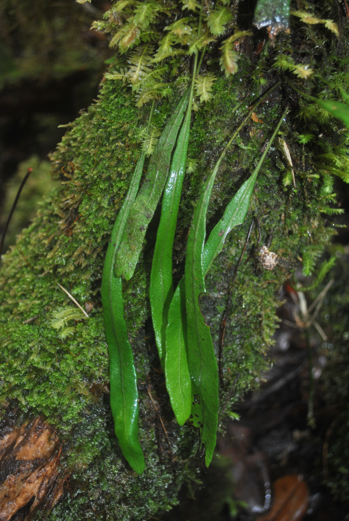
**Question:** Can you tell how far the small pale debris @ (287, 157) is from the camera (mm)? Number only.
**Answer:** 180

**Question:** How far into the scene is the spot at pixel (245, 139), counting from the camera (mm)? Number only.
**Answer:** 179

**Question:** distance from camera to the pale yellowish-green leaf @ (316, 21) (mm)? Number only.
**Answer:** 158

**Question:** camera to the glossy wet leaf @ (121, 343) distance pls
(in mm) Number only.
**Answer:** 176

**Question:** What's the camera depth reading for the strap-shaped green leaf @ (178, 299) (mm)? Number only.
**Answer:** 171

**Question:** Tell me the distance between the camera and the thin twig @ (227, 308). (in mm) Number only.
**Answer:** 194

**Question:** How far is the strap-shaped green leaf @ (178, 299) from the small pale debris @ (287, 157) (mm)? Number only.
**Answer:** 91

